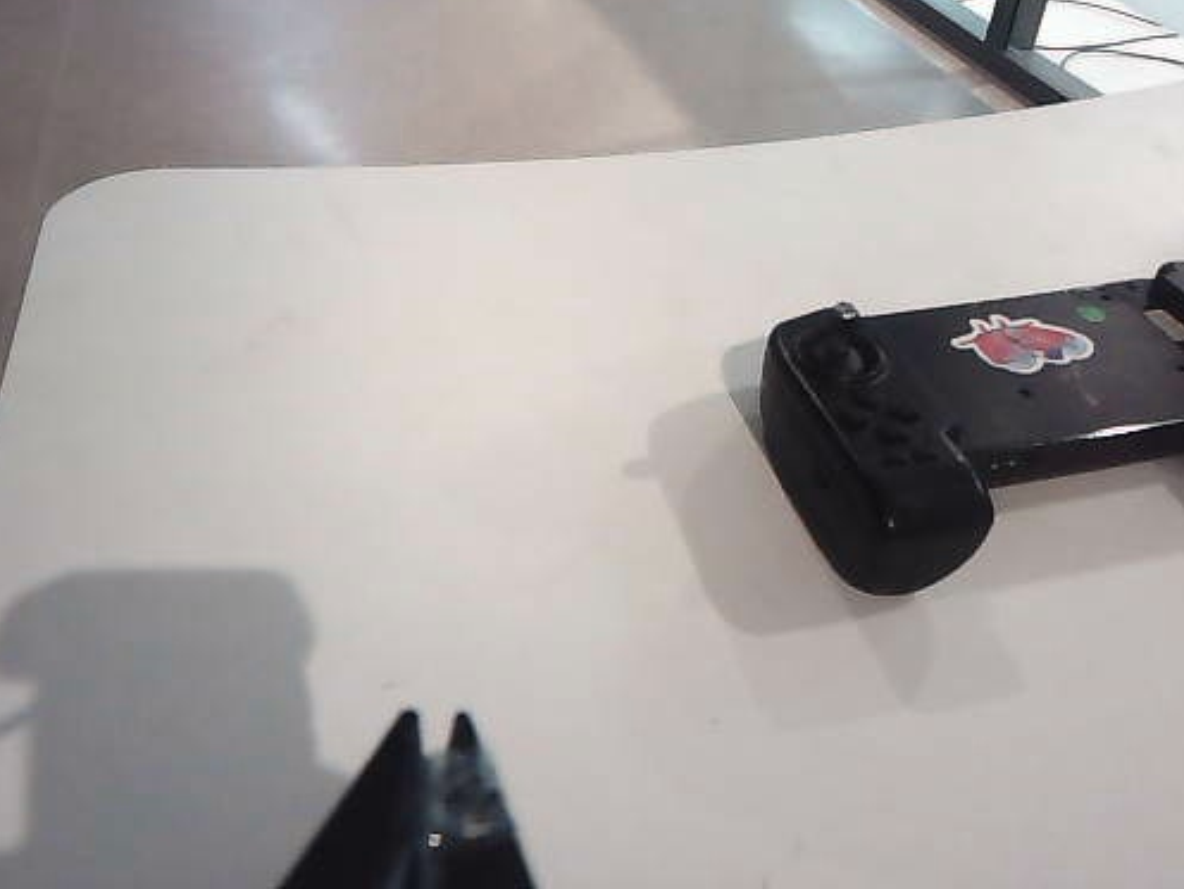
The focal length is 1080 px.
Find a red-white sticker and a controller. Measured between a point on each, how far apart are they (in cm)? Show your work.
Red-white sticker: pixel (1020, 346), depth ≈ 40.6 cm
Controller: pixel (899, 413), depth ≈ 35.7 cm
Offset in the image plane ≈ 6.5 cm
Depth offset = 40.6 − 35.7 = 4.9 cm
Total distance = √(offset in the image plane² + depth offset²) = √(6.5² + 4.9²) = 8.1 cm
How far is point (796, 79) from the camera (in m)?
2.388
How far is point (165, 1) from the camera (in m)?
2.732
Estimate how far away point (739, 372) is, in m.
0.436
